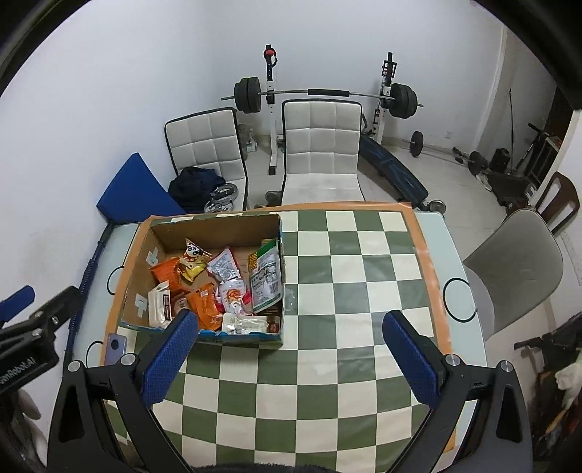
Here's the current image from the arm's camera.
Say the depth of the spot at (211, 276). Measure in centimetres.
49.7 cm.
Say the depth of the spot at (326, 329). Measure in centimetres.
42.4 cm.
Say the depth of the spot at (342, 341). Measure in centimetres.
40.7 cm.
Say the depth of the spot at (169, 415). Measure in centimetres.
31.3 cm.
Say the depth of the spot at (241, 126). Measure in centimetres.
181.7 cm.
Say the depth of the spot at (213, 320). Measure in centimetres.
41.3 cm.
